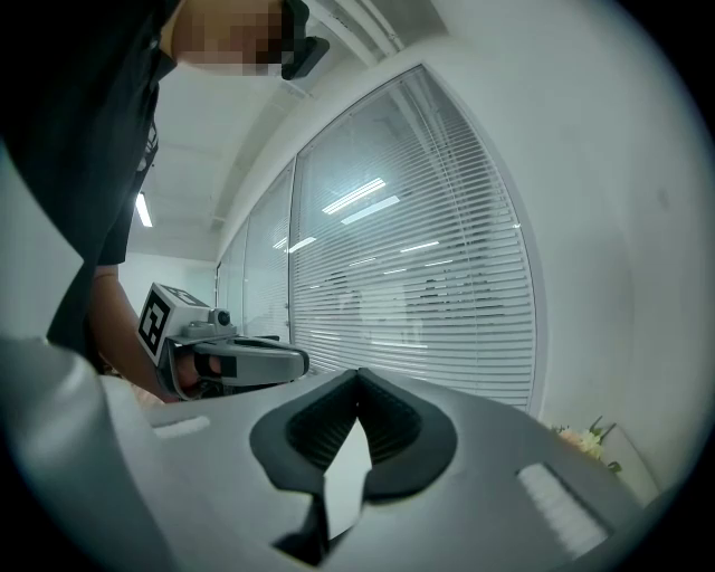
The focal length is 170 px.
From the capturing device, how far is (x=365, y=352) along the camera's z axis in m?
0.633

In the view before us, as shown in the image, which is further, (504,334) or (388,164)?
(388,164)

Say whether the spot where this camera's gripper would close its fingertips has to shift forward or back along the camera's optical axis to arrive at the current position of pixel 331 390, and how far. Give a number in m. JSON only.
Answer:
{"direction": "back", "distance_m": 0.024}

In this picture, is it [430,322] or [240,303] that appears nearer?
[430,322]

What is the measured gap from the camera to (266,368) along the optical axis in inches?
4.92

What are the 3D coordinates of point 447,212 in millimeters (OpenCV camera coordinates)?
(294, -232, 486)

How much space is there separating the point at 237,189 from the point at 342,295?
337.2cm

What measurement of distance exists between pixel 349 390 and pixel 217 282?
190.39 inches

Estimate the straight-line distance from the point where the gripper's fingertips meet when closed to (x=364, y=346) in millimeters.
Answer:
569

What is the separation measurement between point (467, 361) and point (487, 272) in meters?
0.261

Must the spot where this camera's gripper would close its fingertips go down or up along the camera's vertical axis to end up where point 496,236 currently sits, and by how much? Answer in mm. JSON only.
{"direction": "up", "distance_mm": 193}

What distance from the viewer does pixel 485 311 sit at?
400 mm

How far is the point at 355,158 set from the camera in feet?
2.476

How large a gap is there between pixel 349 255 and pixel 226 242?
337.4cm

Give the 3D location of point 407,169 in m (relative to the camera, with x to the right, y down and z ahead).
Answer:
(0.199, -0.453, 0.575)

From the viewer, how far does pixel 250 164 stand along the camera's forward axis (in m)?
2.149

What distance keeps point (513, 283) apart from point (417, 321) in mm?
307

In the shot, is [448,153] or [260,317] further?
[260,317]

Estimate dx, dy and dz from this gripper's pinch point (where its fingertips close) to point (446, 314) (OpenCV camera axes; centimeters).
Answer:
(27.4, 3.7, 35.9)

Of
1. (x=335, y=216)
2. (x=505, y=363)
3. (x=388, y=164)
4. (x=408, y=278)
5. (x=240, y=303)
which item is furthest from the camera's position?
(x=240, y=303)

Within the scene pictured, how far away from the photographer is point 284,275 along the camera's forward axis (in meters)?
1.060

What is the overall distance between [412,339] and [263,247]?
1.442 m

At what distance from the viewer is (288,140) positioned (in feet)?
4.406

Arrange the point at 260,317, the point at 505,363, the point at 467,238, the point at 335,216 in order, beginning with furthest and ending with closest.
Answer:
1. the point at 260,317
2. the point at 335,216
3. the point at 467,238
4. the point at 505,363

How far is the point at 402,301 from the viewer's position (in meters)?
0.558

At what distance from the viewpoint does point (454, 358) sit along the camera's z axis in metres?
0.433

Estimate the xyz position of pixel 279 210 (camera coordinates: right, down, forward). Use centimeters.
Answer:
(-62.1, -59.7, 123.5)
